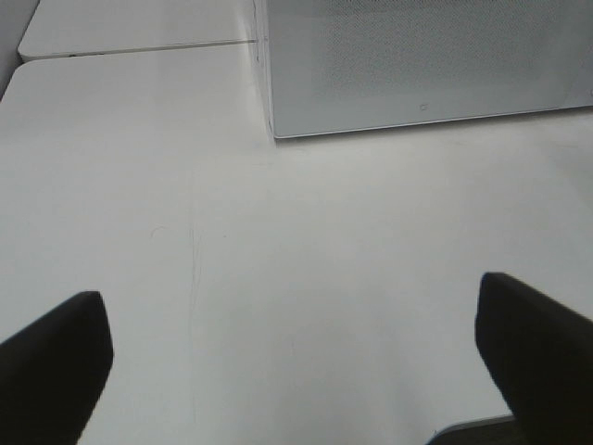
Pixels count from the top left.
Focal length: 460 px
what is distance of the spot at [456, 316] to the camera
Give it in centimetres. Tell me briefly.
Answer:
The spot at [456, 316] lies at roughly 39.1 centimetres from the camera.
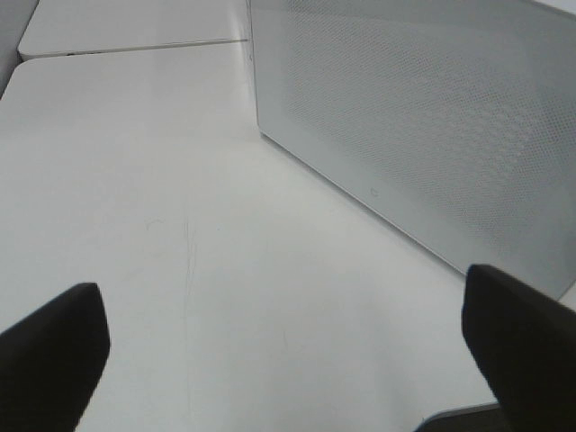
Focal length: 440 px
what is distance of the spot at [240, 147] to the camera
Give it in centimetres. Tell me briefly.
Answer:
The spot at [240, 147] lies at roughly 53.3 centimetres from the camera.
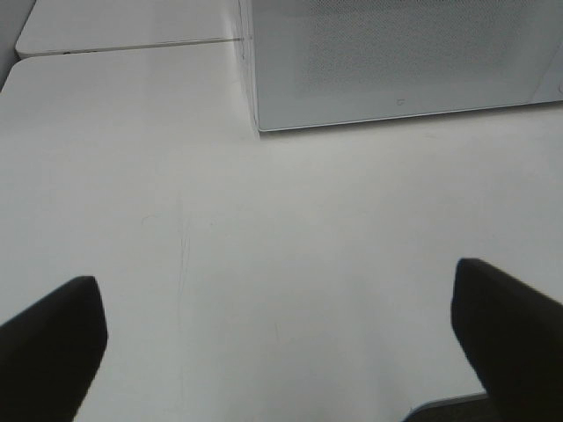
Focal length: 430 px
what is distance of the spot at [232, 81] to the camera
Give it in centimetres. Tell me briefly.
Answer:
The spot at [232, 81] lies at roughly 62.4 centimetres from the camera.
